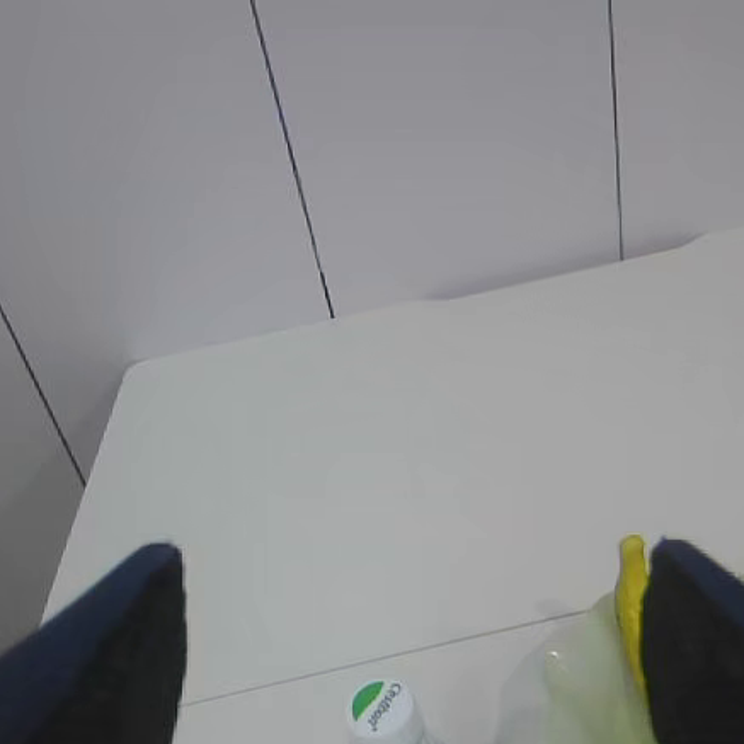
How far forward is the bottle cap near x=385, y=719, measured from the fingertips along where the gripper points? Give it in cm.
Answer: Estimated 18.1 cm.
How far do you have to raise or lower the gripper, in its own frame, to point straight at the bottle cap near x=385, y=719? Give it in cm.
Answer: The gripper should go 18.9 cm down.
